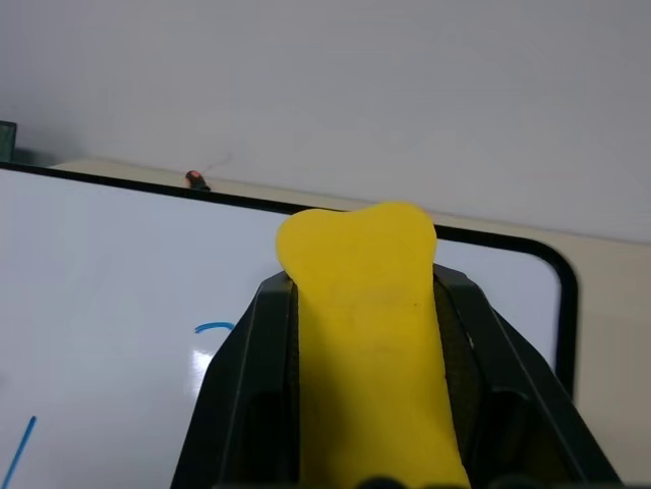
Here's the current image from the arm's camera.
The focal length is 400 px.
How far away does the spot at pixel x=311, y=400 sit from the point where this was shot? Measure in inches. 3.3 in
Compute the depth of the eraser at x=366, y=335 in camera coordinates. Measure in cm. 8.8 cm
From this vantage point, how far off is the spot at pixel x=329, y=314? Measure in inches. 3.6 in
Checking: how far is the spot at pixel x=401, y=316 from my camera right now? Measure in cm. 8.9 cm
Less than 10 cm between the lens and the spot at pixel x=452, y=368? yes
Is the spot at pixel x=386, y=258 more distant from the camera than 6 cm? yes
